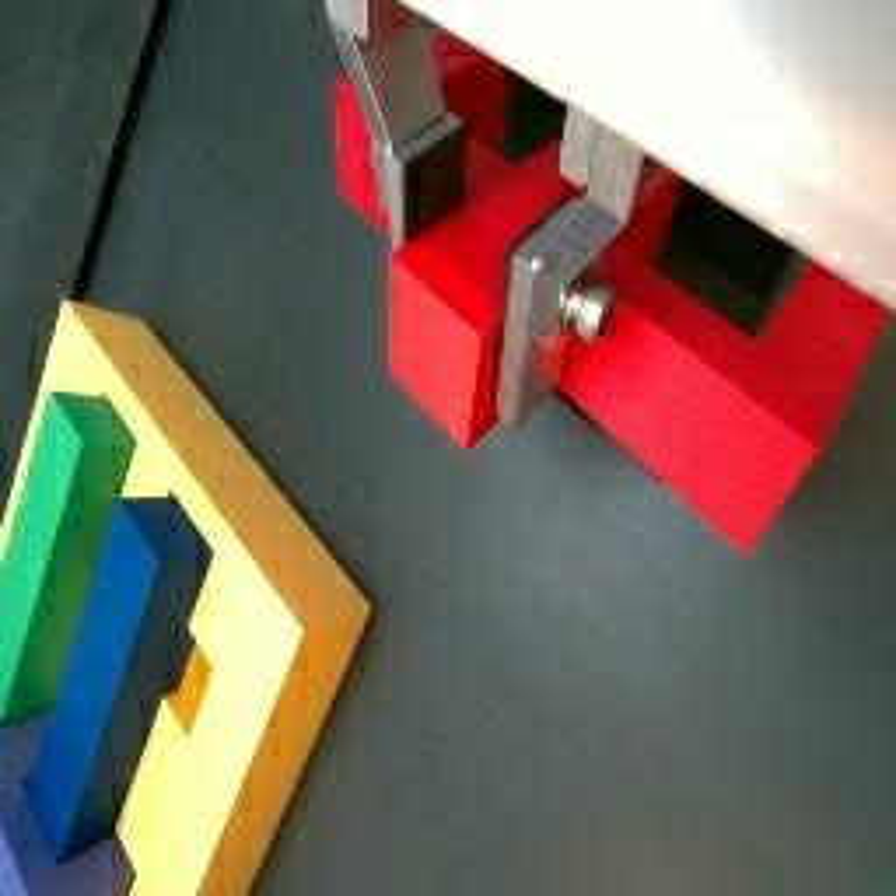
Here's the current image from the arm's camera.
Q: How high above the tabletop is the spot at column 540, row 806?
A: 0.000 m
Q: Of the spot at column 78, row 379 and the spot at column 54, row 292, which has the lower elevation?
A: The spot at column 54, row 292
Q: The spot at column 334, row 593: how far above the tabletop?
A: 0.023 m
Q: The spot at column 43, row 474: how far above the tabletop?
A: 0.082 m
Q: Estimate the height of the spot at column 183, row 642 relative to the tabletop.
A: 0.052 m
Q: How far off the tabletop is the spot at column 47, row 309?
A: 0.018 m
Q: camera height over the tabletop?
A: 0.232 m
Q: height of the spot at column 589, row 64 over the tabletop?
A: 0.161 m
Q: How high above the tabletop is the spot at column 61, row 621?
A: 0.065 m
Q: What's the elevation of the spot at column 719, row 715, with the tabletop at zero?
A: 0.000 m
